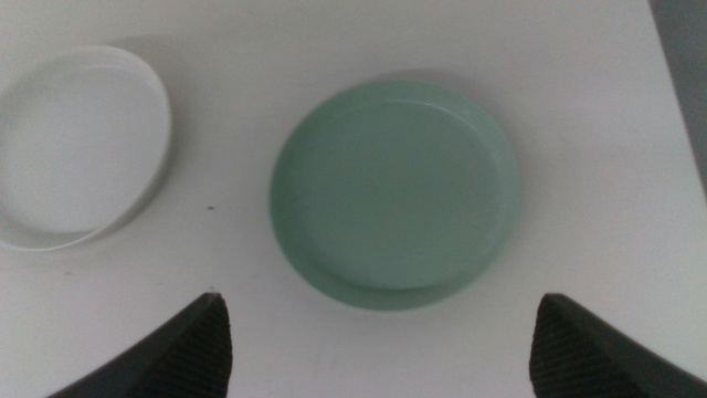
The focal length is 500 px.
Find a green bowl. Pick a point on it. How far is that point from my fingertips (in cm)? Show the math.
Where the fingertips would meet: at (381, 331), depth: about 11.9 cm
Green bowl: at (396, 187), depth: about 39.5 cm
Ahead = object depth - fingertip depth = 39.5 - 11.9 = 27.6 cm
Right of the fingertips: about 2.7 cm
Down from the fingertips: about -4.0 cm
Total distance = sqrt(ahead^2 + right^2 + down^2) = sqrt(27.6^2 + 2.7^2 + (-4.0)^2) = 28.0 cm
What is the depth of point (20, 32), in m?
0.493
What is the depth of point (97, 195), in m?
0.426
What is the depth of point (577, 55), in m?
0.418
